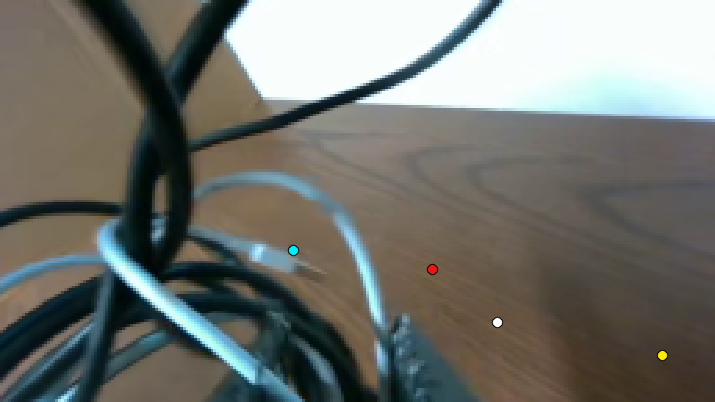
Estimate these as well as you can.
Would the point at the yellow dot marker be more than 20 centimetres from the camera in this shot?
yes
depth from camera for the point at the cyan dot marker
About 46.1 centimetres.
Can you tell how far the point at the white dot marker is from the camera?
The camera is 30.2 centimetres from the point at the white dot marker.
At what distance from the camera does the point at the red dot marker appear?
36.3 centimetres or so.
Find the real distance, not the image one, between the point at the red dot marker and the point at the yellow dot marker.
The distance is about 15.9 centimetres.
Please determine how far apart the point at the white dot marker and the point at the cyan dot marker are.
About 23.1 centimetres apart.
